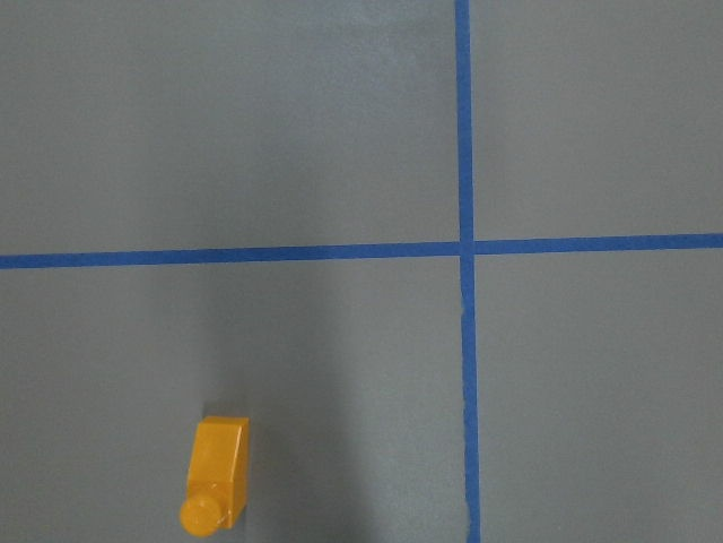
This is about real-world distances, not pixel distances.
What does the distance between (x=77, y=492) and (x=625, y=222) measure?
0.44m

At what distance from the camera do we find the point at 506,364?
36.8cm

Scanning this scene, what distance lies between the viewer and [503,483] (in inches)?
14.55

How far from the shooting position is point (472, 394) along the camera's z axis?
0.37m

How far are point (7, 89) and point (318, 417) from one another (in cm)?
32.8

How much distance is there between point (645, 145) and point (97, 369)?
0.42m

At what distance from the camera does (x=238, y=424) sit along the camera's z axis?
1.171 ft

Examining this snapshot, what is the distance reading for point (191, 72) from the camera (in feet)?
1.22

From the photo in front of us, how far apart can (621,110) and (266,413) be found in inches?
12.95

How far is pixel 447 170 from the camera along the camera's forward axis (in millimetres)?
368

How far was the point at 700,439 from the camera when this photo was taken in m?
0.36

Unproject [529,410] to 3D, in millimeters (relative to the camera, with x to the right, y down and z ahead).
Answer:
(117, 99, 368)

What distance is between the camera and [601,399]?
36.6 cm

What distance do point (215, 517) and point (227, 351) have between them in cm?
10.8

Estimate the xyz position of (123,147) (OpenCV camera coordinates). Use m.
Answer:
(-0.172, -0.088, 0.376)

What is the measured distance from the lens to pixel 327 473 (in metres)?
0.37

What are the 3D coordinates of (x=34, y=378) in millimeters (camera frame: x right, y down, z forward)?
(-240, 79, 380)

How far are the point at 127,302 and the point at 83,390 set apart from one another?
0.237 feet
